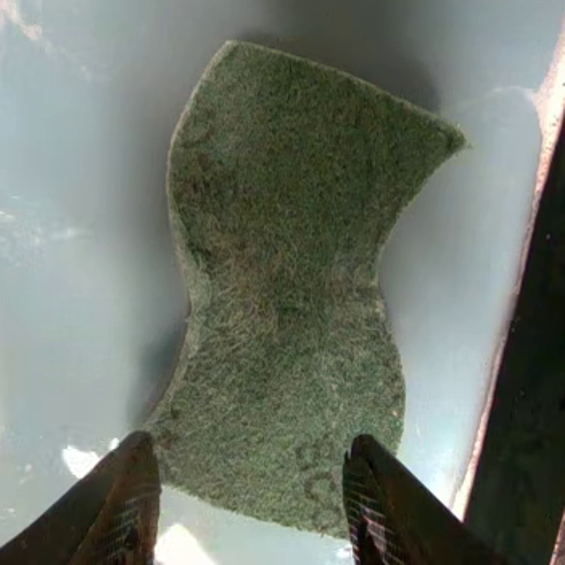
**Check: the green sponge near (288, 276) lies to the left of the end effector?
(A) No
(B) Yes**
(A) No

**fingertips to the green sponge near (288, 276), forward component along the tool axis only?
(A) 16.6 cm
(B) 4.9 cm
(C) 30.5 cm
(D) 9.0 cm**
(B) 4.9 cm

